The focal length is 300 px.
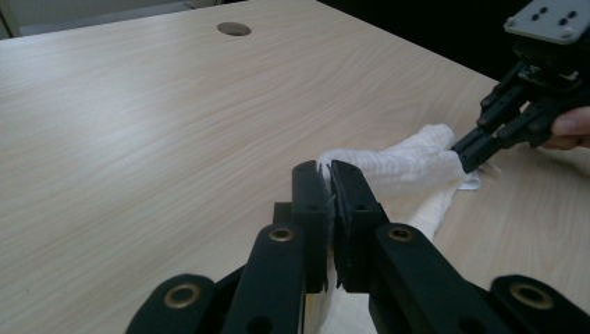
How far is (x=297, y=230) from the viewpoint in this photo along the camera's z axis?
71 mm

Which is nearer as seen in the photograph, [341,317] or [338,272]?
[338,272]

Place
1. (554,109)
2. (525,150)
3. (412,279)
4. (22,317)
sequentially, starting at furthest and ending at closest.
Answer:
1. (525,150)
2. (554,109)
3. (22,317)
4. (412,279)

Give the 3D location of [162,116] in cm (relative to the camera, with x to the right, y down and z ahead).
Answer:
(-12.4, -4.7, 28.0)

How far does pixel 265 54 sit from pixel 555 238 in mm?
367

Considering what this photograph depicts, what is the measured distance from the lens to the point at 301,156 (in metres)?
0.27

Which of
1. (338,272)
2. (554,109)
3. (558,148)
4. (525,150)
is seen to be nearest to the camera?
(338,272)

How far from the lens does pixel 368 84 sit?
394mm

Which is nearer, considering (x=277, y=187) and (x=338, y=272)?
(x=338, y=272)

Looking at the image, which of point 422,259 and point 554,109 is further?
point 554,109

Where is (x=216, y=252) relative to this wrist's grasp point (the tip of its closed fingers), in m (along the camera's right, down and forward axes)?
(-0.060, 0.048, 0.081)

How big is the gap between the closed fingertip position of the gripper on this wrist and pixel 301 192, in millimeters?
28

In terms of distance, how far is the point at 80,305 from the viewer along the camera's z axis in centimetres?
16.1

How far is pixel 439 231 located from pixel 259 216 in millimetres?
142

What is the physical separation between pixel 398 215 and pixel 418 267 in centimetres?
19.0

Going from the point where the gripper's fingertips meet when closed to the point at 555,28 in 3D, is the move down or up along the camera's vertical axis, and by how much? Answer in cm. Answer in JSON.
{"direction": "up", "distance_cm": 11.1}

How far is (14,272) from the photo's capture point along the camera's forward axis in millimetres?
167

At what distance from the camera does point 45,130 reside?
0.799 ft

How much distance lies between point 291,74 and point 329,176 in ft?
0.97

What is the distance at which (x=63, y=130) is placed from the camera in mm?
247

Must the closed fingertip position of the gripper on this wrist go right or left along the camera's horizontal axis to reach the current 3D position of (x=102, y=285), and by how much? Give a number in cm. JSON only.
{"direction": "left", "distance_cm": 11.9}

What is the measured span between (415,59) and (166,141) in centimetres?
40.7

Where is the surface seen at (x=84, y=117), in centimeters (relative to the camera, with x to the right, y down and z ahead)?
(-18.4, -4.3, 26.2)

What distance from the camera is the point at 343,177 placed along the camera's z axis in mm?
94

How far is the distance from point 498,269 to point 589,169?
0.757 feet

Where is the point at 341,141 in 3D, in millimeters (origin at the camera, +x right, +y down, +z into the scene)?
(46, -26, 300)

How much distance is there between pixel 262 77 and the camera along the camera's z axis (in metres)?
0.36
